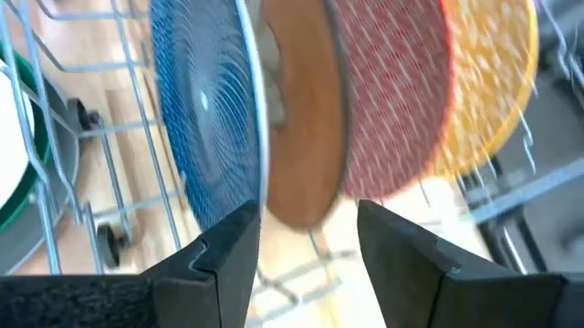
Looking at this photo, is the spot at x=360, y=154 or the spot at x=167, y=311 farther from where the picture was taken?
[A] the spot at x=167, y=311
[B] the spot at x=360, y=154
[B]
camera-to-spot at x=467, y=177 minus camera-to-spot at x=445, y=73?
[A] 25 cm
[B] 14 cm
[A]
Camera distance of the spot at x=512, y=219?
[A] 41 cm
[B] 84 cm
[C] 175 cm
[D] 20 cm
[A]
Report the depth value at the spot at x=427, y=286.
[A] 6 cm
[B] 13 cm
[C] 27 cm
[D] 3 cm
[A]
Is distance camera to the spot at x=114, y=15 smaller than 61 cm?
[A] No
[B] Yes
[B]
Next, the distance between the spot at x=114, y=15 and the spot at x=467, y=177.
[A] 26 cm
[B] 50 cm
[B]
